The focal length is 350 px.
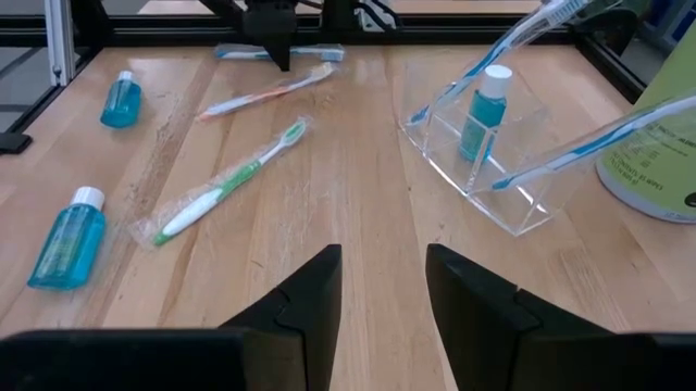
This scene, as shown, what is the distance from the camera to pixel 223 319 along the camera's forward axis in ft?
0.82

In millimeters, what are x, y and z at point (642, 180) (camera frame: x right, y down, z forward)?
(253, -14, 301)

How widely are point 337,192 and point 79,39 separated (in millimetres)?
475

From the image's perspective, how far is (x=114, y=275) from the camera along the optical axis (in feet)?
0.89

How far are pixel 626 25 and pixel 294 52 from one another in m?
0.50

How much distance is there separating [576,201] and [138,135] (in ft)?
1.50

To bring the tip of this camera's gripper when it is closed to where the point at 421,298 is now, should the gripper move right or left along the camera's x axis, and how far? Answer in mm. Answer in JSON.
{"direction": "right", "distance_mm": 42}

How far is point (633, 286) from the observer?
26.8cm

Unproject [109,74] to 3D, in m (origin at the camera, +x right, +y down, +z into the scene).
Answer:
(-0.330, -0.168, 0.476)

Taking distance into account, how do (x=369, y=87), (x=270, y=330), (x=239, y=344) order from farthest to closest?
(x=369, y=87) > (x=270, y=330) > (x=239, y=344)

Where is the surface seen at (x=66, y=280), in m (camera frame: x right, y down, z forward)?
(-0.205, 0.061, 0.251)

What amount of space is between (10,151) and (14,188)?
6.1cm

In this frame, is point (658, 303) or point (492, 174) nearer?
point (658, 303)

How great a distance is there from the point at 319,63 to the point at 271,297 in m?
0.47

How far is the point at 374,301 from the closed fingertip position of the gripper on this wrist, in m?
0.16

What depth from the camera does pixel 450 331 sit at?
0.284ft

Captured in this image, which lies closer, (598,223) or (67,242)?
(67,242)

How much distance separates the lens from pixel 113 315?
0.818ft

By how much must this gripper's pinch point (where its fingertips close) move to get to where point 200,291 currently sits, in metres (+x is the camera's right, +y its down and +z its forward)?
(-0.123, 0.053, 0.153)

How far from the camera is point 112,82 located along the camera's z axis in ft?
1.51

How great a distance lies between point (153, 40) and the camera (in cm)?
52.5

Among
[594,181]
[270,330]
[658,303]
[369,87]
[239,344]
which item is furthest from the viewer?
[369,87]

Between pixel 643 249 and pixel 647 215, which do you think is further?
pixel 647 215

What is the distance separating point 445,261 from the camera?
0.09 metres

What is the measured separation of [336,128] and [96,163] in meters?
0.25

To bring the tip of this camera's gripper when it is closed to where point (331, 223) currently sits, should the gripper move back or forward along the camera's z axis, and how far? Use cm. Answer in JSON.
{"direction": "forward", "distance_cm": 19.8}

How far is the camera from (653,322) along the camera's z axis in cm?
24.9
